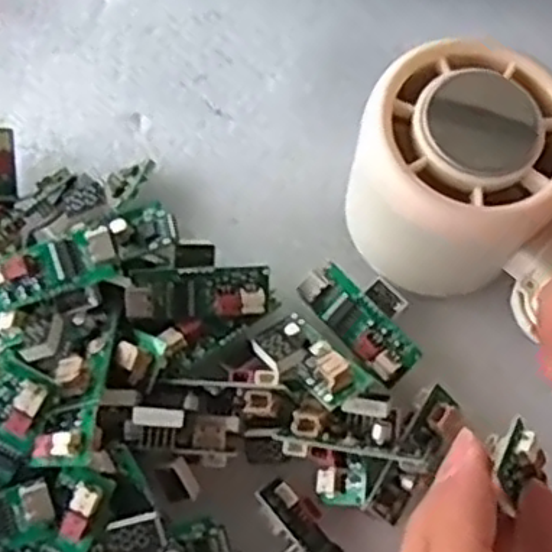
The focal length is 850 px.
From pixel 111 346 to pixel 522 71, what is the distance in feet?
0.421

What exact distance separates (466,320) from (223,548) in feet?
0.311

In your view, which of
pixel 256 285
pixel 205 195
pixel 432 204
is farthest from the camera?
pixel 205 195

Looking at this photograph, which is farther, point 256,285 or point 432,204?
point 256,285

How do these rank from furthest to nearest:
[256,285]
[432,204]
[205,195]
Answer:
[205,195], [256,285], [432,204]

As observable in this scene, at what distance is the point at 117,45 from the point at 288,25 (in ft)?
0.189

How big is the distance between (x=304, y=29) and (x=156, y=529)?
0.168 m

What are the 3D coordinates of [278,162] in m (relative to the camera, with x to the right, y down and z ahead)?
(0.001, -0.036, 0.265)

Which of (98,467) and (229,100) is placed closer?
(98,467)

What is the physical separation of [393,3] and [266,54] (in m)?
0.047

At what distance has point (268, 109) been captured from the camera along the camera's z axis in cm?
27.3

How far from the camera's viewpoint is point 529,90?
0.704 ft

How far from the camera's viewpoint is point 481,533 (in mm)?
174

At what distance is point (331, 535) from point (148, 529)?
0.051 meters

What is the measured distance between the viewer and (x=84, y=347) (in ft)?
0.733

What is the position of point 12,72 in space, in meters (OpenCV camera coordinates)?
(-0.086, -0.067, 0.281)

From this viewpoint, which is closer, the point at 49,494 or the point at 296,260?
the point at 49,494

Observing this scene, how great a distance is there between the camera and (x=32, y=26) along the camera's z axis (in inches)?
11.37

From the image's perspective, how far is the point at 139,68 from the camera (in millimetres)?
281

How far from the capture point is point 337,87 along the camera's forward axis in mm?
274

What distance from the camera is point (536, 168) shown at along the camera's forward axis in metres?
0.207

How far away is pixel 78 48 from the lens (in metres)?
0.285

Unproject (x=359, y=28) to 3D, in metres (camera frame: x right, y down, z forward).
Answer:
(0.028, -0.084, 0.283)
